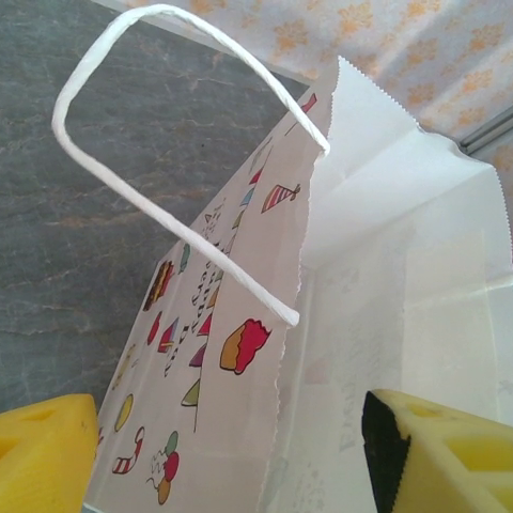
Once the photo is flipped left to right, which side of the frame holds the paper bag at x=378, y=235, right or left?
1) left
2) right

1)

If the white handle at x=93, y=58 slid a bit rightward in the camera's view, would the room between it and the gripper become smaller or larger?
1) larger
2) smaller

2)

